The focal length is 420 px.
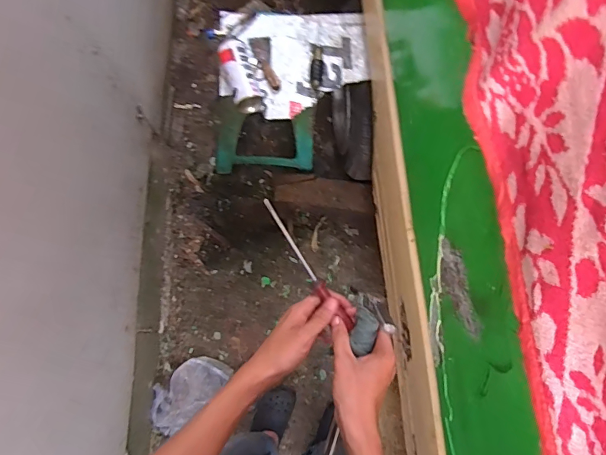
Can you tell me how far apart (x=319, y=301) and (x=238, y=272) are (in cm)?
91.7

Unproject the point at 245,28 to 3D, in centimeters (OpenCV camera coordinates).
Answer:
(-14.4, -49.5, 105.7)

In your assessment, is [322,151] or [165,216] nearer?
[165,216]

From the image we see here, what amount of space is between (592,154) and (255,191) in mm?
1188

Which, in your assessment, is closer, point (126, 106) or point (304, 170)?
point (126, 106)

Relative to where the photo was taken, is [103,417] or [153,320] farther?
[153,320]

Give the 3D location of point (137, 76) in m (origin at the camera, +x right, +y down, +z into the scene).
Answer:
(-0.434, -0.397, 1.113)

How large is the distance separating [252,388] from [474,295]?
321mm

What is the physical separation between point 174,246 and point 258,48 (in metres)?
0.69

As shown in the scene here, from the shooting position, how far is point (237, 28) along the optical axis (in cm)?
104.9

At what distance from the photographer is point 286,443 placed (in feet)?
4.31

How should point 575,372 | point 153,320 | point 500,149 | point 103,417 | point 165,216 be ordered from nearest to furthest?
point 575,372, point 500,149, point 103,417, point 153,320, point 165,216

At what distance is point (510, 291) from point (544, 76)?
0.23m

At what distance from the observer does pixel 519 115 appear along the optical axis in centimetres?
44.3

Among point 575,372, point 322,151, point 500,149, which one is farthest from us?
point 322,151

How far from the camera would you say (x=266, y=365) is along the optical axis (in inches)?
18.87

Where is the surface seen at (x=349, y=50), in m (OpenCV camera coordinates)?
(0.117, -0.445, 1.064)

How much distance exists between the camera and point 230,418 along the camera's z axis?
461 mm

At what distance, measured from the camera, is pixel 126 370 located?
1.04m

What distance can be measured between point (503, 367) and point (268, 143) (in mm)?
1162

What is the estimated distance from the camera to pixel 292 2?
1.61m

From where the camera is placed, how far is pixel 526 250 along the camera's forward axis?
446 mm

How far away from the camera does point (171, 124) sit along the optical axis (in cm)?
146.0
